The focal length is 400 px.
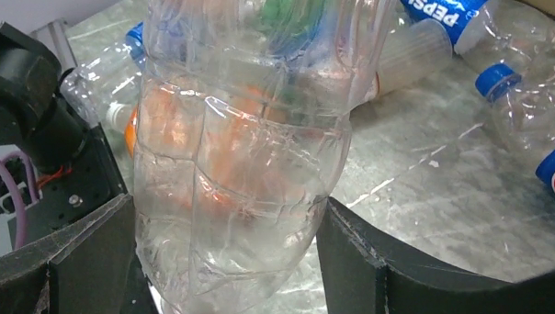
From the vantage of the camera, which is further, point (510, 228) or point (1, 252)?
point (1, 252)

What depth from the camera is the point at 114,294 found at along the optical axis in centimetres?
11.5

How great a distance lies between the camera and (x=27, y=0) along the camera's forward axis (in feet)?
1.892

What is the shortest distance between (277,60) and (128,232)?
0.245 ft

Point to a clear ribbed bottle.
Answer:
(242,121)

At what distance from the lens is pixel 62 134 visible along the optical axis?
1.290 feet

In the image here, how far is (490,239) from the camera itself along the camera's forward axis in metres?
0.317

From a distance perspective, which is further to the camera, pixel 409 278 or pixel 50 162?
pixel 50 162

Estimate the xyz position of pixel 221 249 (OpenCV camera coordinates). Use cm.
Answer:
(-1.7, 2.8, 11.9)

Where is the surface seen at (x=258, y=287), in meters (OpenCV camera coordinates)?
(-0.006, 0.041, 0.126)

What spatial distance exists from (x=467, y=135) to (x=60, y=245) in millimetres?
361

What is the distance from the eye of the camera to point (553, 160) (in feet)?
0.974

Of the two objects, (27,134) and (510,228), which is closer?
(510,228)

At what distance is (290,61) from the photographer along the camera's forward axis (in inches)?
4.20

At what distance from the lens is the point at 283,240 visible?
0.123 metres

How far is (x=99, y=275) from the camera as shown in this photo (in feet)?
0.337

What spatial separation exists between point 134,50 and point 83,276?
16.05 inches
